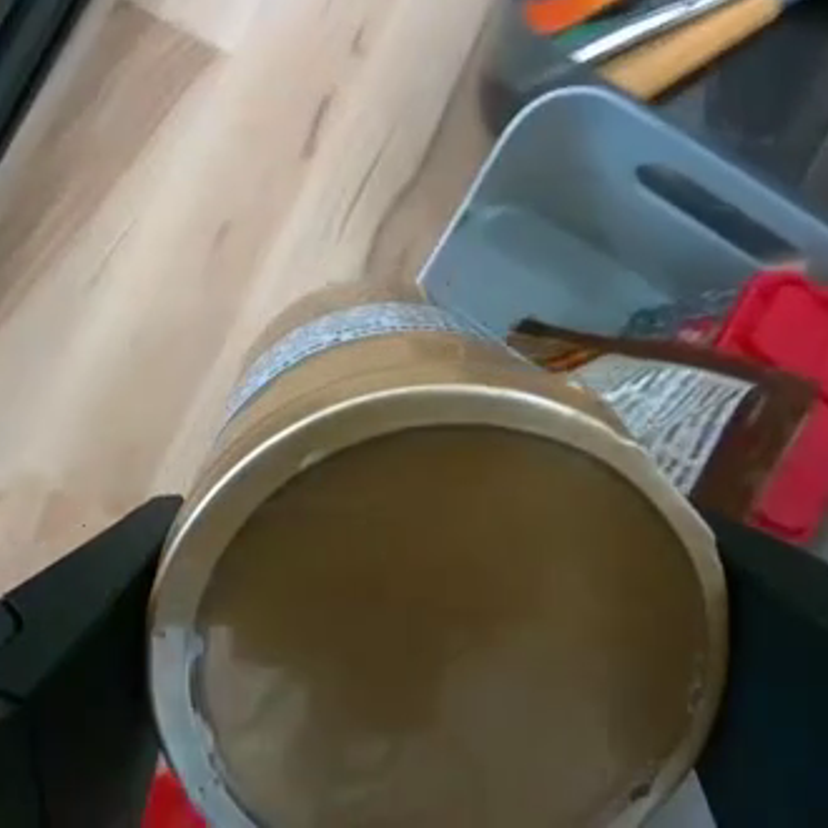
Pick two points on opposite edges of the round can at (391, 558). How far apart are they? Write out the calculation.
Real size ≈ 5.4 cm
Opposite edges: (161, 558), (718, 558)
Size in the image = 718 − 161 = 557 px
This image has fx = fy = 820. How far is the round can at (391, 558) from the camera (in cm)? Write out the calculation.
Distance from the camera = focal length × real size ÷ size in the image = 820 × 5.4 ÷ 557 = 7.9 cm
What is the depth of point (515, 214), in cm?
29.1
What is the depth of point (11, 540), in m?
0.271
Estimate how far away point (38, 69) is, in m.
0.279
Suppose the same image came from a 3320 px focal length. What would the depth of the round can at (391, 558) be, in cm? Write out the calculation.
Distance from the camera = focal length × real size ÷ size in the image = 3320 × 5.4 ÷ 557 = 32.2 cm
